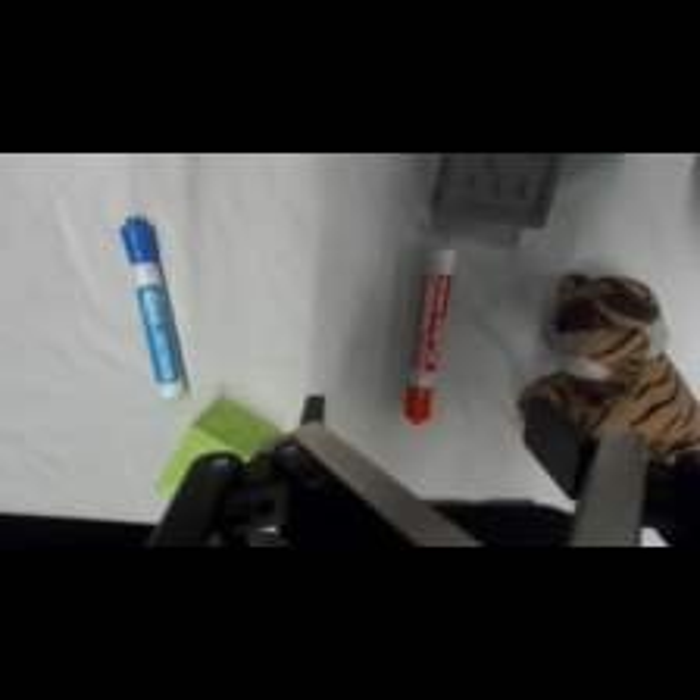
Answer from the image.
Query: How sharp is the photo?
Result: The photo is somewhat blurry and low in resolution, so fine details are soft.
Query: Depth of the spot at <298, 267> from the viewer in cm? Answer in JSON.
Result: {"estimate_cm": 25.6}
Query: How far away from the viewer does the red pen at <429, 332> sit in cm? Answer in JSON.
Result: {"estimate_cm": 24.3}
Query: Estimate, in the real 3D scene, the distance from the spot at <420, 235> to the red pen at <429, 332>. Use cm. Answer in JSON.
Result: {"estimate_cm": 6.4}
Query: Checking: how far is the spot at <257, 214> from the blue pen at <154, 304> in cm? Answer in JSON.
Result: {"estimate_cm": 9.1}
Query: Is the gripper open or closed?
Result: It is open.
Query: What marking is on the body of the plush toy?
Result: The plush toy has dark stripes on its tan-brown body.
